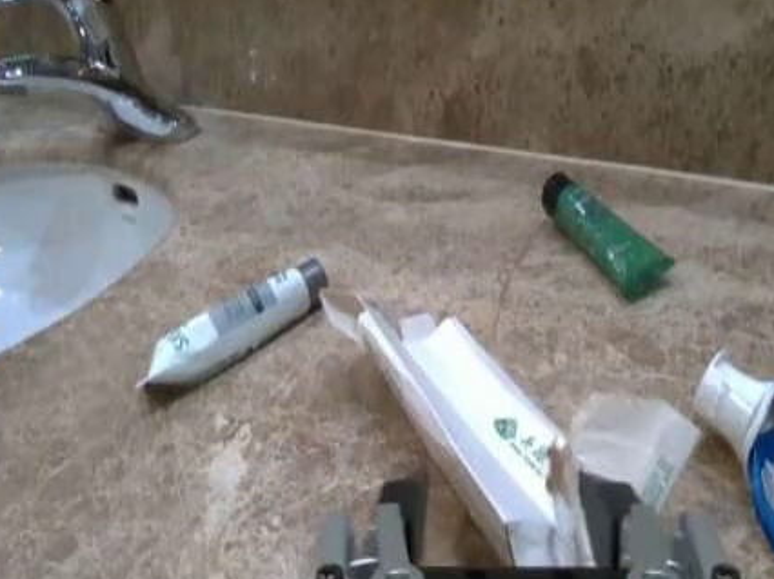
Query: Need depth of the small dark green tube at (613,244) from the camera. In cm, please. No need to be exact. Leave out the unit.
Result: 36
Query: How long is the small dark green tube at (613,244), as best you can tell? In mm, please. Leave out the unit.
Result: 96
